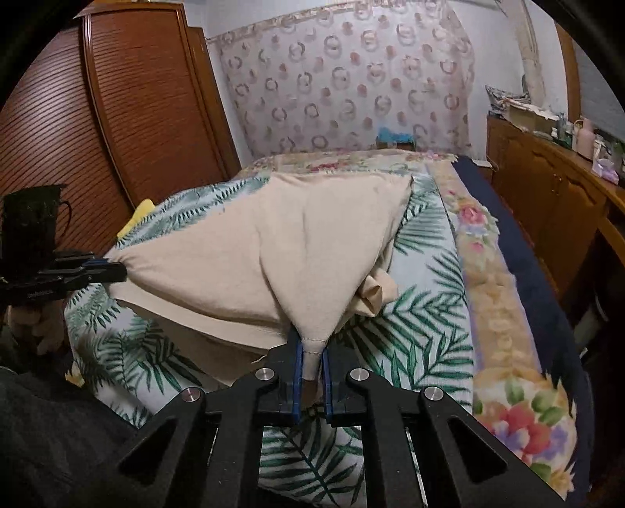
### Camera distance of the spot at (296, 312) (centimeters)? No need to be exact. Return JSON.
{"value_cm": 13}

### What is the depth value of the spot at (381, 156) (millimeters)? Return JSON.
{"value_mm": 1438}

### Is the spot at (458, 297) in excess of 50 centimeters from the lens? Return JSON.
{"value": false}

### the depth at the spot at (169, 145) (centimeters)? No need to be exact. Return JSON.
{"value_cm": 104}

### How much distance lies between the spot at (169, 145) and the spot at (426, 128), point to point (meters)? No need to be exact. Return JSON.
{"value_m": 1.98}

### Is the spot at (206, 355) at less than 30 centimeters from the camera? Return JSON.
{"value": true}

